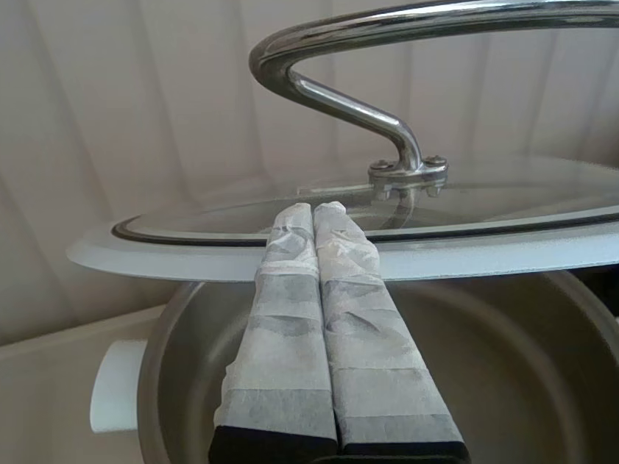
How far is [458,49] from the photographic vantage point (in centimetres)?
47.8

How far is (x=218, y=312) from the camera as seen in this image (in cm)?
41.7

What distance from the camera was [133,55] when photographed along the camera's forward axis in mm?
393

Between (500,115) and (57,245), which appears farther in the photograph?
(500,115)

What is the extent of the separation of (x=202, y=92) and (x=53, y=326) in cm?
30.1

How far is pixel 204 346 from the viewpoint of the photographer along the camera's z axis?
40.9 cm

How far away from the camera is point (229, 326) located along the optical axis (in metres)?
0.43

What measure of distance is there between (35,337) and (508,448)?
45.5 cm

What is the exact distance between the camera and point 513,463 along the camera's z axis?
1.167ft

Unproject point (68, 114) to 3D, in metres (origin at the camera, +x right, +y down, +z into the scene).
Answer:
(-0.206, -0.101, 0.401)

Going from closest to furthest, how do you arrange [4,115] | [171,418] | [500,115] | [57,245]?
[171,418]
[4,115]
[57,245]
[500,115]

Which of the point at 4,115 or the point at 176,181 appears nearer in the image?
the point at 4,115

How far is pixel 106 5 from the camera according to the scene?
367 millimetres

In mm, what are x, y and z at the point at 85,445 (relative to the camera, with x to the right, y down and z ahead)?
(-201, 192, 411)

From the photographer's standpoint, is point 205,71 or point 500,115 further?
point 500,115

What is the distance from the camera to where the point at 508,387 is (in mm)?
392

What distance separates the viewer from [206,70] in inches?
16.50

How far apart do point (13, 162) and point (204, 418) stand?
0.28 m

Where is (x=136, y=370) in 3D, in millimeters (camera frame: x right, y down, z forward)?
(-131, 105, 353)

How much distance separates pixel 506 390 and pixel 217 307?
0.24 m

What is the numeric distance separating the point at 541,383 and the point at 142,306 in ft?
1.29

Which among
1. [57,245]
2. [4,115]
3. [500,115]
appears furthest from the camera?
[500,115]

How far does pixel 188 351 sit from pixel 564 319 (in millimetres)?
283
